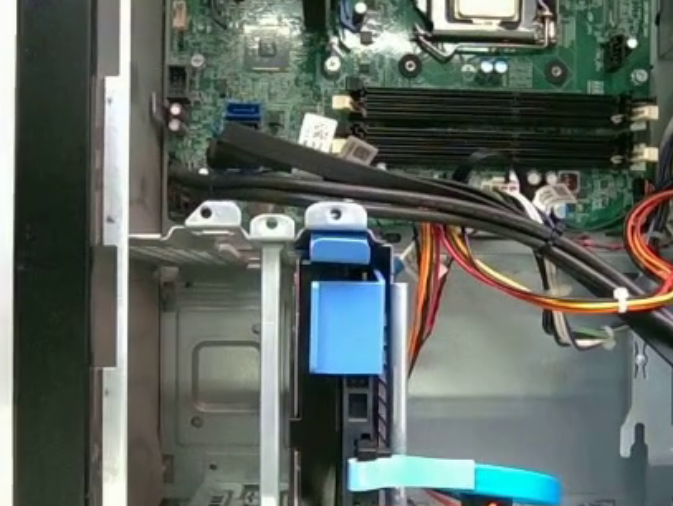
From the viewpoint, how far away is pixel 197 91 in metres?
0.329

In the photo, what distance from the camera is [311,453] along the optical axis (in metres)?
0.184

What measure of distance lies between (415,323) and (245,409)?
110 mm

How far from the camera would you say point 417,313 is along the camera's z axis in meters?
0.270

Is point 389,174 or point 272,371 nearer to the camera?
point 272,371

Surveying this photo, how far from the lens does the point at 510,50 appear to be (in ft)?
1.111

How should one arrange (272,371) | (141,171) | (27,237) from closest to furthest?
(27,237), (272,371), (141,171)

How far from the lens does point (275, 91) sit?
1.084 feet

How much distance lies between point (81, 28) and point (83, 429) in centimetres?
10.1

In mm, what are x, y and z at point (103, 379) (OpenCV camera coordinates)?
(-61, 33, 169)

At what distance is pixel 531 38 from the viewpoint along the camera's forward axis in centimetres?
33.7

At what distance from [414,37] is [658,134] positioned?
0.453 ft

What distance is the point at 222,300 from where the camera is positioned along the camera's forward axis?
1.090 feet

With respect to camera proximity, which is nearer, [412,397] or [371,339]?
[371,339]

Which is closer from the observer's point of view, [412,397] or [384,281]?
[384,281]

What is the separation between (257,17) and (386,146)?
0.299 feet

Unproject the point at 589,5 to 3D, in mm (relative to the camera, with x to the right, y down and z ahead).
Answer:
(130, -126, 343)

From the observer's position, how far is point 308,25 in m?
0.307

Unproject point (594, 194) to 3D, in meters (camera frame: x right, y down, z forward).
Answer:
(0.132, -0.030, 0.336)

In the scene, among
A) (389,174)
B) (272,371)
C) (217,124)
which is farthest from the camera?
(217,124)

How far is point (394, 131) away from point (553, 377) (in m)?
0.154

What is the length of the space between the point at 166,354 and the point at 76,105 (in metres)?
0.185

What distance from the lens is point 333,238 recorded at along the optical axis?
0.593ft
